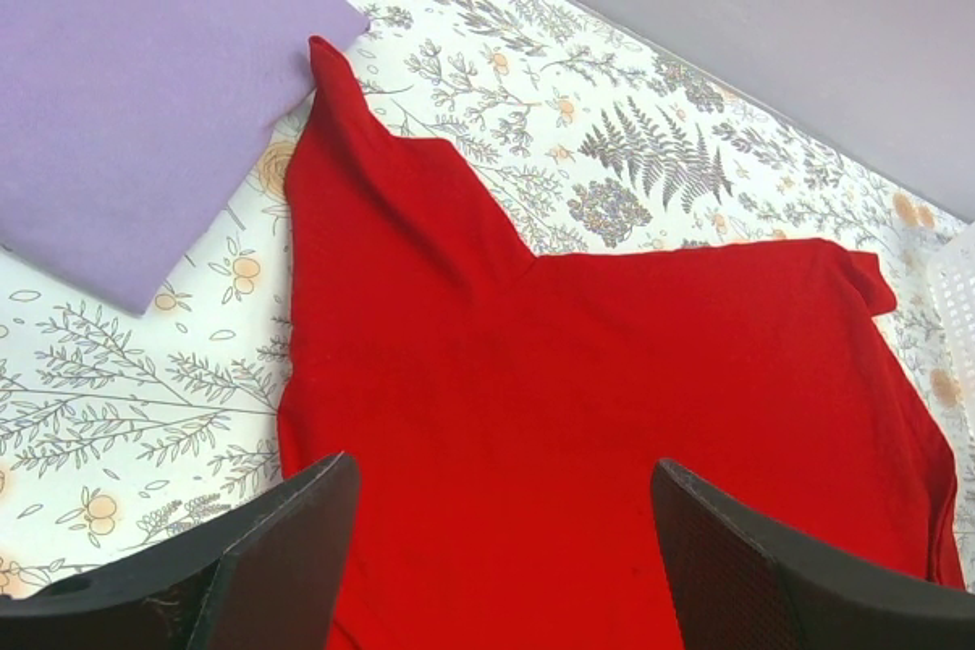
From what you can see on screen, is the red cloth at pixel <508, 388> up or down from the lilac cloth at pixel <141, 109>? down
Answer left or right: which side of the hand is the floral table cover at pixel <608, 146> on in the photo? right
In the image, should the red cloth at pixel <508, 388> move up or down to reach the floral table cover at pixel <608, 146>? up
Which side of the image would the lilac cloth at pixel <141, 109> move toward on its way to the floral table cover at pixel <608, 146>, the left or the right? right
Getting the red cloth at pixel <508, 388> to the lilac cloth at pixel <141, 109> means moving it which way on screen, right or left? left
